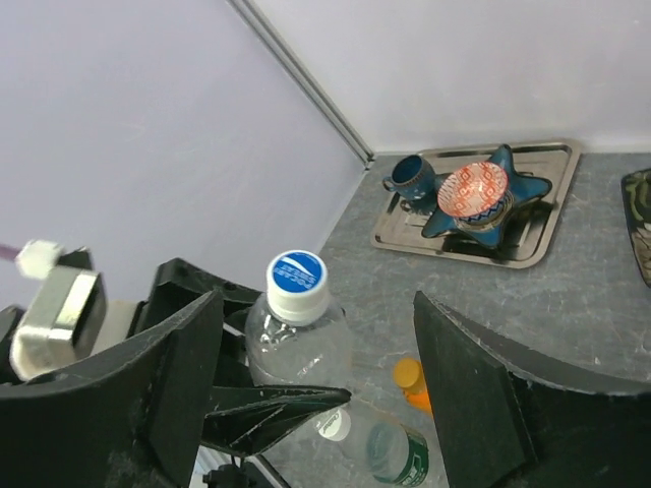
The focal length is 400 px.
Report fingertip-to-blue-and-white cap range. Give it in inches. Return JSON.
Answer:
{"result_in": 1.8}
